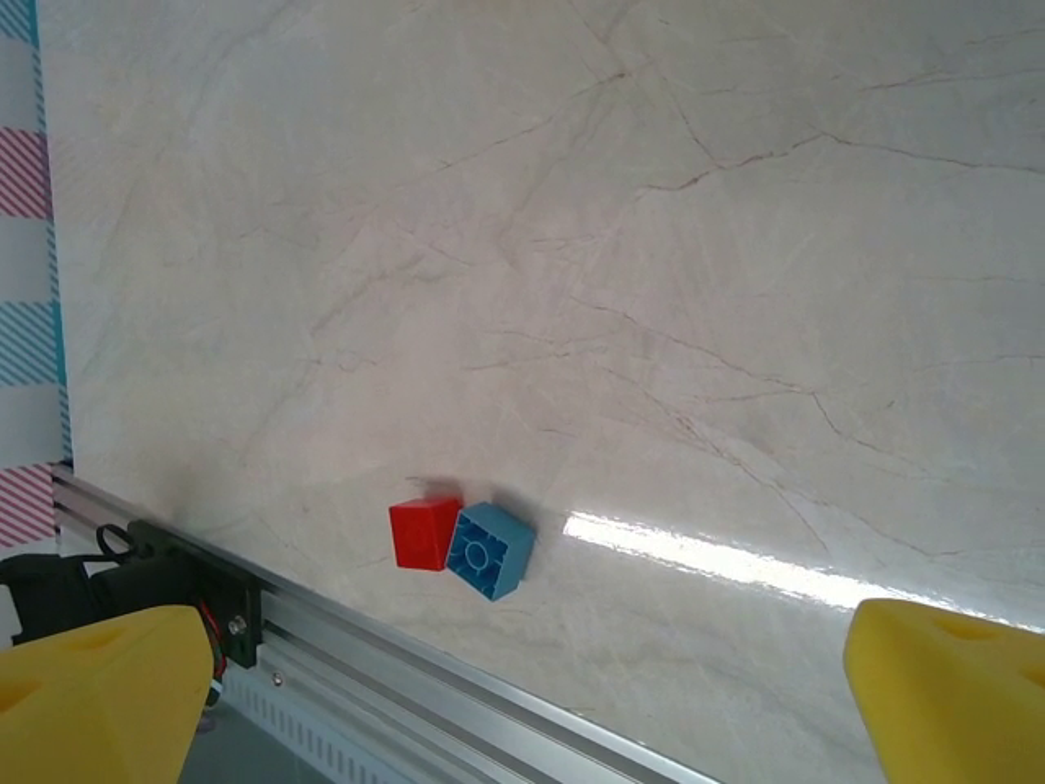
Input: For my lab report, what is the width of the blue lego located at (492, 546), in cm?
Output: about 3.7 cm
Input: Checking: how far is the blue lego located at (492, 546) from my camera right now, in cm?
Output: about 29.3 cm
